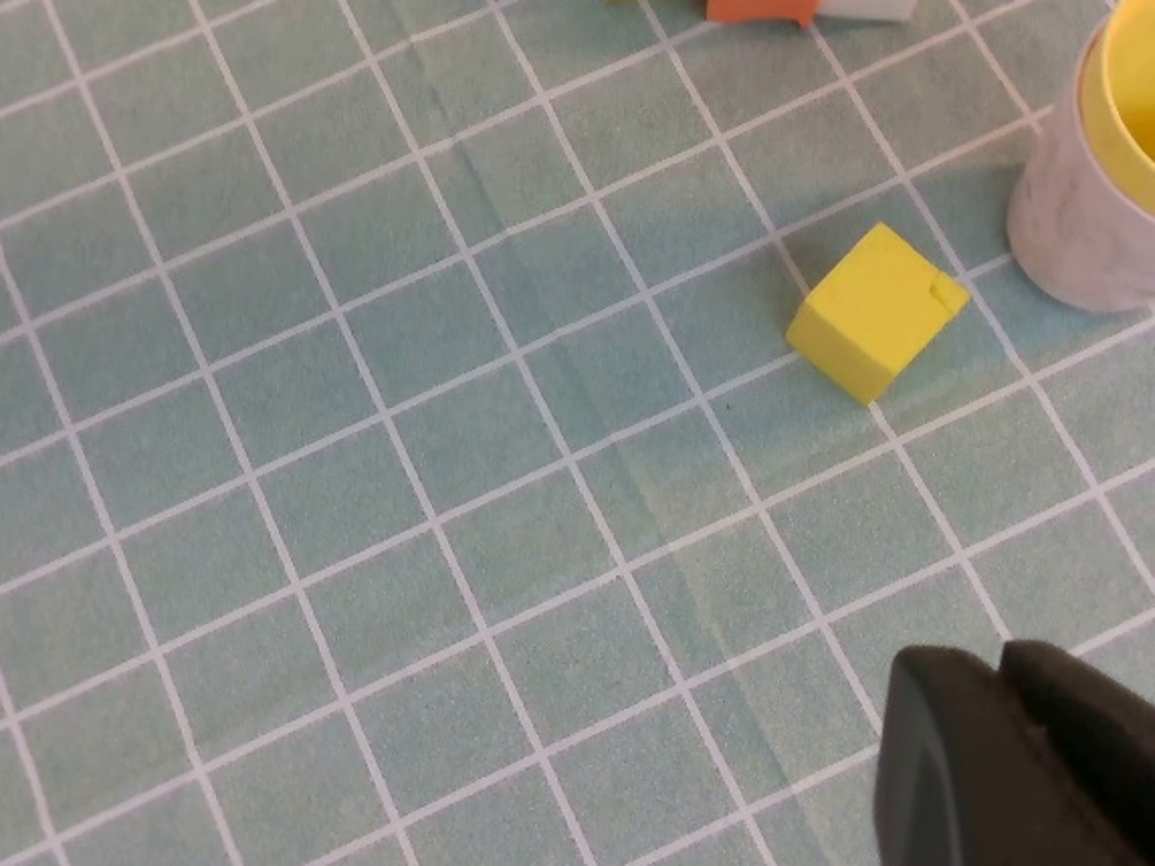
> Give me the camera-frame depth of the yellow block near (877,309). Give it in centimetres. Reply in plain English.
The yellow block near (877,309) appears at a camera distance of 36.7 centimetres.
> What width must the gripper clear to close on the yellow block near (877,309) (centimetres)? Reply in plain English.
The physical width of the yellow block near (877,309) comes out to 4.7 centimetres.
